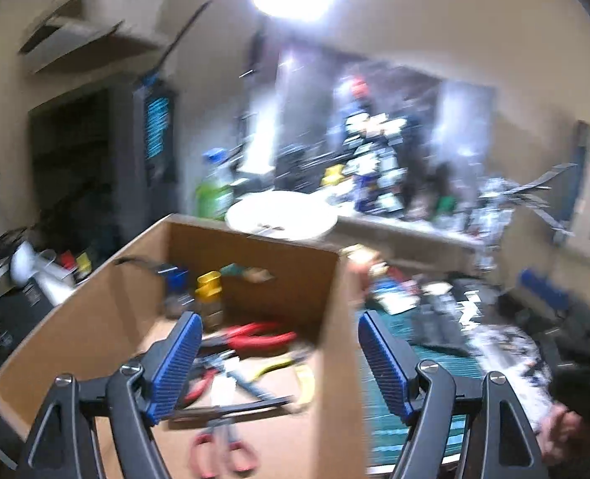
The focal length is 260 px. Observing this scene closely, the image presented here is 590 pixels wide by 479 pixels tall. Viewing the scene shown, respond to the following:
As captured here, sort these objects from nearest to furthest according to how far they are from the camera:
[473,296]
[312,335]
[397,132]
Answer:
[312,335] → [473,296] → [397,132]

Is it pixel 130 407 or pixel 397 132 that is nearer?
pixel 130 407

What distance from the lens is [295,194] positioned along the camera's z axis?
1.625ft

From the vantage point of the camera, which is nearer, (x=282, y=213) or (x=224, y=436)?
(x=224, y=436)

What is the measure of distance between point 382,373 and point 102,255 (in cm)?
72.2

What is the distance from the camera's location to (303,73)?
0.487m

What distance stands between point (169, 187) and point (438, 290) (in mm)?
667

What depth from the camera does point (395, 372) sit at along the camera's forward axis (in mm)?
73

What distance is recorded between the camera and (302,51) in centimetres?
46.5

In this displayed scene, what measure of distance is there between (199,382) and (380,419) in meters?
0.234

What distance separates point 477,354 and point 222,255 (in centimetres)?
48.9

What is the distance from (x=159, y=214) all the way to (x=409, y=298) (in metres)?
0.573

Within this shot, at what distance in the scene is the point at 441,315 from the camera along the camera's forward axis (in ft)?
1.417

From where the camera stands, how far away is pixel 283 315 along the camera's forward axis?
39.4cm

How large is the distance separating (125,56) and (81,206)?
0.453 m

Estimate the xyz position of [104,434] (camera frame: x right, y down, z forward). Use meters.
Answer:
(-0.210, 0.217, 0.163)

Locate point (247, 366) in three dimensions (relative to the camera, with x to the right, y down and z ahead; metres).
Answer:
(-0.061, 0.166, 0.305)

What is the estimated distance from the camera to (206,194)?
1.365 ft

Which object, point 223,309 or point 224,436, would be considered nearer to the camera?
point 224,436

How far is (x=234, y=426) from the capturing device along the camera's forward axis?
0.226 metres

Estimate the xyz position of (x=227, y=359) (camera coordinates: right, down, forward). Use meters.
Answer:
(-0.089, 0.159, 0.307)

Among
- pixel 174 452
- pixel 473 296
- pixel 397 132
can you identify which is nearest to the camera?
pixel 174 452

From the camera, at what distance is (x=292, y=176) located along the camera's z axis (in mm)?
538
